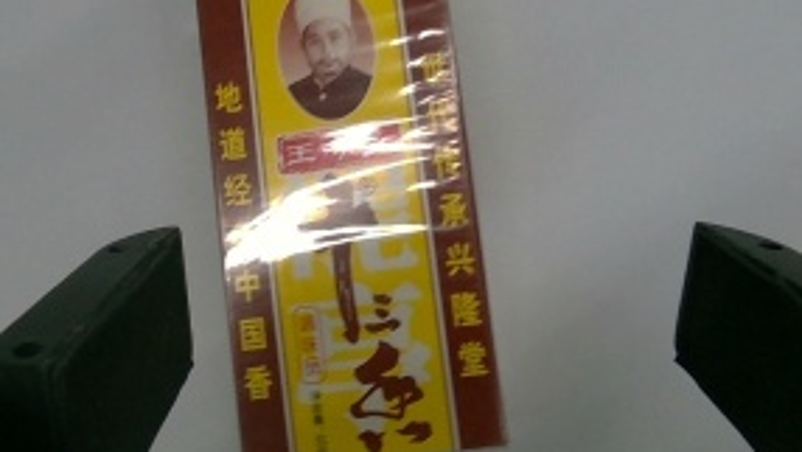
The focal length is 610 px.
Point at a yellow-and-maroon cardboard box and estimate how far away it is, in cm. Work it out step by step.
Pixel: (351, 242)
Edge pixels: (220, 212), (468, 183)
Apparent size = √((468 - 220)² + (212 - 183)²) = 250 px
Actual size ≈ 5.6 cm
Depth = focal length × actual size / apparent size = 610 × 5.6 / 250 = 13.7 cm
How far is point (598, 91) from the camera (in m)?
0.156
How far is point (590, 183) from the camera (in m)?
0.155
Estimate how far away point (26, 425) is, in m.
0.063
